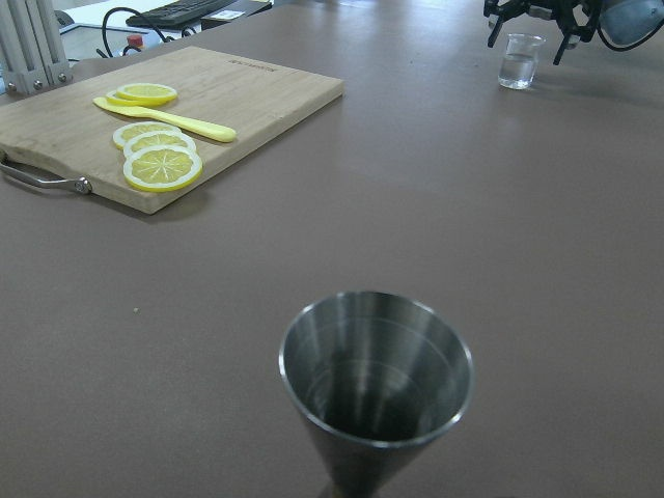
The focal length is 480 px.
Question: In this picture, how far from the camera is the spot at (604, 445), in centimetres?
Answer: 23.1 cm or so.

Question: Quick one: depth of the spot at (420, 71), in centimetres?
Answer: 68.9 cm from the camera.

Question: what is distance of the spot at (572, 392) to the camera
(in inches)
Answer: 10.0 in from the camera.

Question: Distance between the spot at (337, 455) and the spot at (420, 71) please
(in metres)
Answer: 0.662 m

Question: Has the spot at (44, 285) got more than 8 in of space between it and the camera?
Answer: yes

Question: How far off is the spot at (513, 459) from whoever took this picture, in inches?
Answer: Approximately 8.8 in.

